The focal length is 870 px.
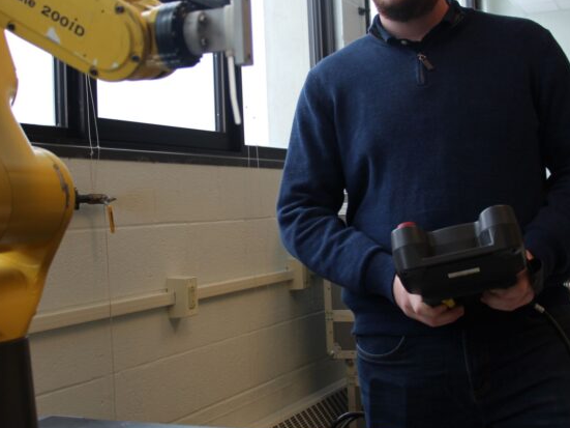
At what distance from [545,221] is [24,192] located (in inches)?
32.5

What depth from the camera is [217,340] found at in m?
2.77

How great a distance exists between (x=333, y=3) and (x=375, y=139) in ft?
8.56

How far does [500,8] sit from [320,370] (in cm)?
493

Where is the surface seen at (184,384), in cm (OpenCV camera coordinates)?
(-29, 50, 257)

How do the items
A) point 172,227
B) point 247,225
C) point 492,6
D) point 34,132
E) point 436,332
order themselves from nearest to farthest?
point 436,332 < point 34,132 < point 172,227 < point 247,225 < point 492,6

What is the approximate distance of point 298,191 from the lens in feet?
5.07

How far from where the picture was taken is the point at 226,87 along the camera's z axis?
303cm

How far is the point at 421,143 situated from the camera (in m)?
1.45

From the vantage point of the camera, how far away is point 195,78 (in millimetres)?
2970

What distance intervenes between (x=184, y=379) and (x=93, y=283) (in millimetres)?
521

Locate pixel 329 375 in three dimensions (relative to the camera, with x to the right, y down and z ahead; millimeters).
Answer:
(182, 659, 3582)

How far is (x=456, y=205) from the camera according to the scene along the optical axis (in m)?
1.41

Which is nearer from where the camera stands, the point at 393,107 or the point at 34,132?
the point at 393,107

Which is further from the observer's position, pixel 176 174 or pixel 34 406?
pixel 176 174

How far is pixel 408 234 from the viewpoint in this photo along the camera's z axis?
1083 millimetres

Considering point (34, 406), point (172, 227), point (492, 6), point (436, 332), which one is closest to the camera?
point (34, 406)

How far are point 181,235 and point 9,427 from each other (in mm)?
1732

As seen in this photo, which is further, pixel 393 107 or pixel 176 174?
pixel 176 174

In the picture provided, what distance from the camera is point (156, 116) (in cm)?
269

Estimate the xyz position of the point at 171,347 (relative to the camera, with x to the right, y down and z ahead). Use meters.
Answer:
(-0.33, 0.38, 2.52)

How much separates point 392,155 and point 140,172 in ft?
3.65

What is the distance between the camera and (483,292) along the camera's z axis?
1254mm
